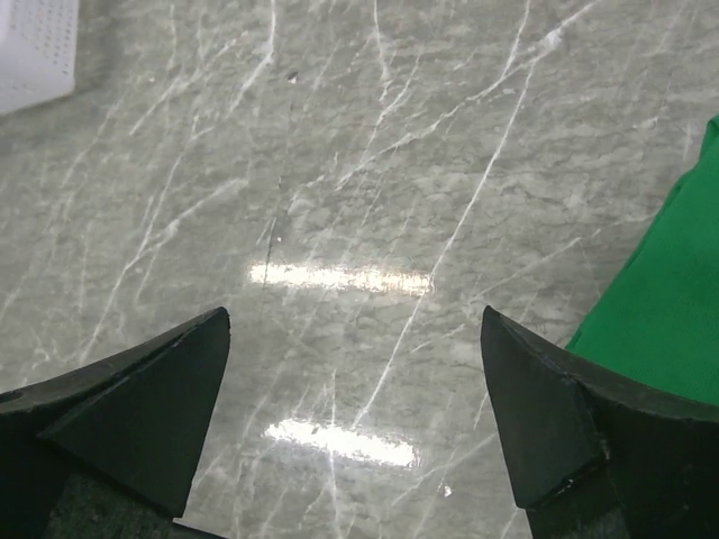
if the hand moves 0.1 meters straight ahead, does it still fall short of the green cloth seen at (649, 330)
No
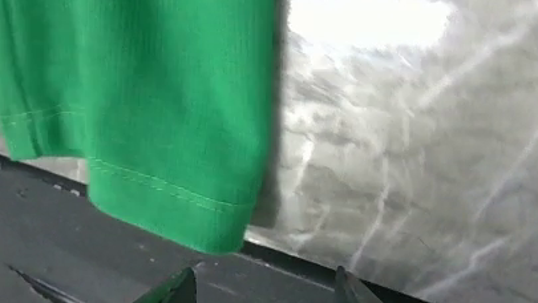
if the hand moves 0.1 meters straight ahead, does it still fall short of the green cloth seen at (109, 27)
No
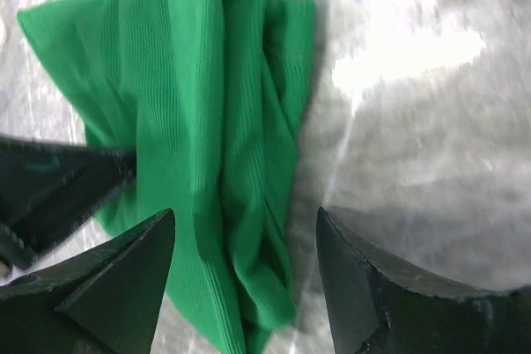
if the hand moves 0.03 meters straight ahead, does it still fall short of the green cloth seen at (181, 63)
Yes
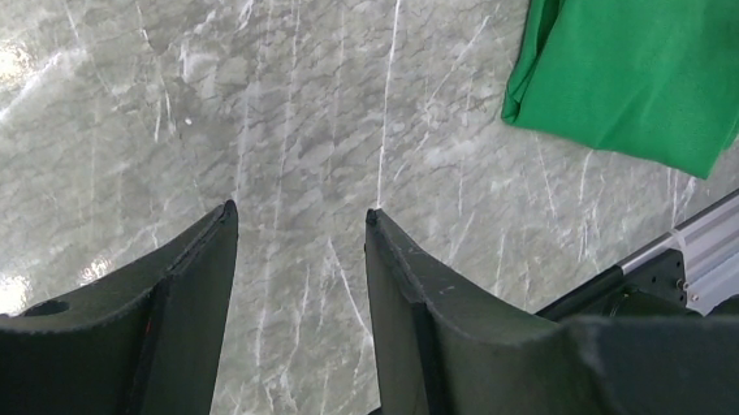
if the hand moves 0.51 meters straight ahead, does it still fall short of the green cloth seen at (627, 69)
No
